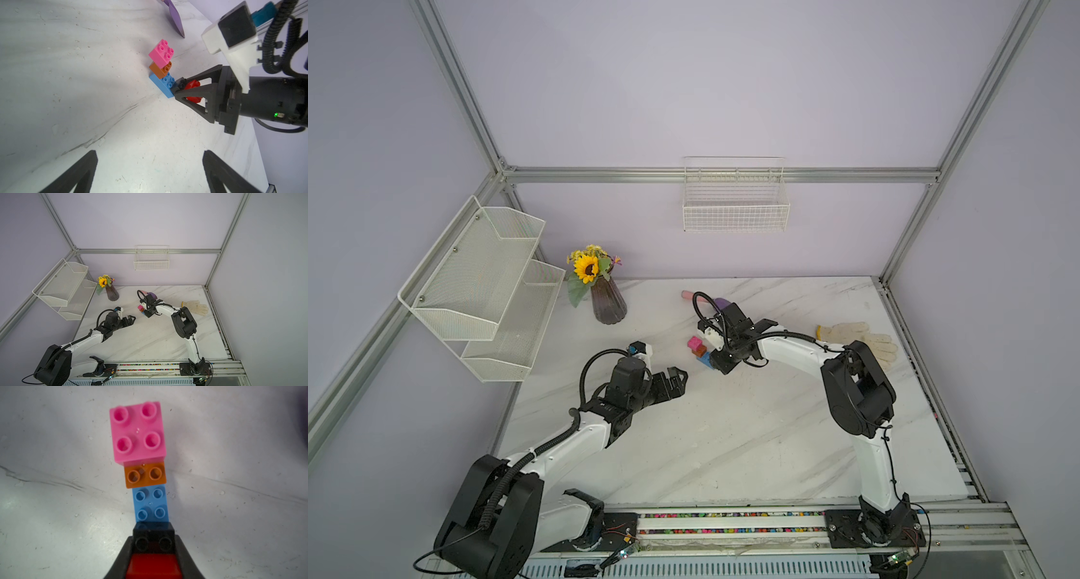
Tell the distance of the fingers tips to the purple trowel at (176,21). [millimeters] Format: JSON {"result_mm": 313}
